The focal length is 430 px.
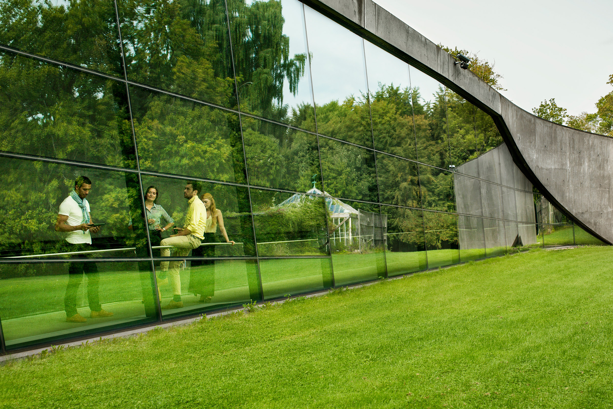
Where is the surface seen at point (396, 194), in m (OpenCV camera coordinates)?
(2.54, -0.27, 12.10)

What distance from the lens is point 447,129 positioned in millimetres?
14828

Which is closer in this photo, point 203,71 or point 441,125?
point 203,71

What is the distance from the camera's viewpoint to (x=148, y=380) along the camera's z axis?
164 inches

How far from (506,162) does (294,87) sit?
40.8ft

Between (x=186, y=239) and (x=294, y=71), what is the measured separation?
4.44 metres

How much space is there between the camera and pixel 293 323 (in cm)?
650

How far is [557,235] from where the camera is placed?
786 inches

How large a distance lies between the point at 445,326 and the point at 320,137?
5.22 m

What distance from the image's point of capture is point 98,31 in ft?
20.2

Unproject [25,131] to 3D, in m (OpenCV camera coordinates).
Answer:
(-3.55, -0.92, 5.44)

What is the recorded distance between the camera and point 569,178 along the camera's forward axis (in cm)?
1978

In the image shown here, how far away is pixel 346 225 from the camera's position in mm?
10227

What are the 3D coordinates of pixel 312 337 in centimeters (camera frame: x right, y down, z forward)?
(9, 176, 570)

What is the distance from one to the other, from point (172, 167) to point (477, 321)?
521 cm

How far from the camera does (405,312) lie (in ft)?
23.3

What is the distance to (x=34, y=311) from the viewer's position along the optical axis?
528cm

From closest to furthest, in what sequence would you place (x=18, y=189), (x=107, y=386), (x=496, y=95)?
(x=107, y=386) < (x=18, y=189) < (x=496, y=95)

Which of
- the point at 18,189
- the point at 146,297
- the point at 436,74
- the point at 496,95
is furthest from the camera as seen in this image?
the point at 496,95

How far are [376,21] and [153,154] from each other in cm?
743

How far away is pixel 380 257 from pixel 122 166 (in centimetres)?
712

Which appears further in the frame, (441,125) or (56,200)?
(441,125)

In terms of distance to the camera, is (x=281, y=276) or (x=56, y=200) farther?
(x=281, y=276)
